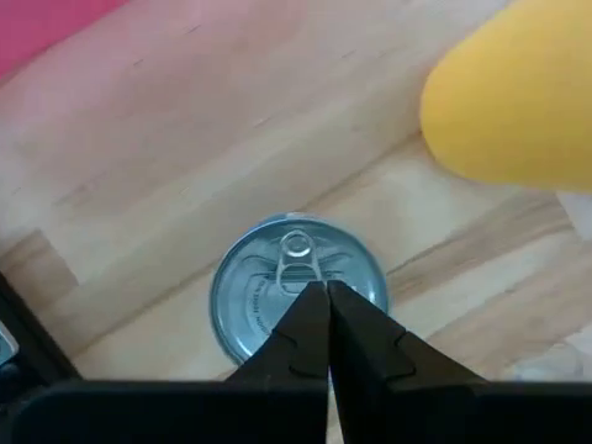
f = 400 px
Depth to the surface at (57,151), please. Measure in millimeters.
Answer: Around 211 millimeters.
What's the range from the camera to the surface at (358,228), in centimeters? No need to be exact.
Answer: Maybe 22 centimeters.
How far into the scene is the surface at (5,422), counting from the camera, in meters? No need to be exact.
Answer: Roughly 0.17 meters.
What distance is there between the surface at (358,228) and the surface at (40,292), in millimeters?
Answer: They're about 183 millimeters apart.
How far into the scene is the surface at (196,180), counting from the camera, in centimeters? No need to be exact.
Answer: Estimated at 21 centimeters.
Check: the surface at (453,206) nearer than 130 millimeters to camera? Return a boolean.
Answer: false
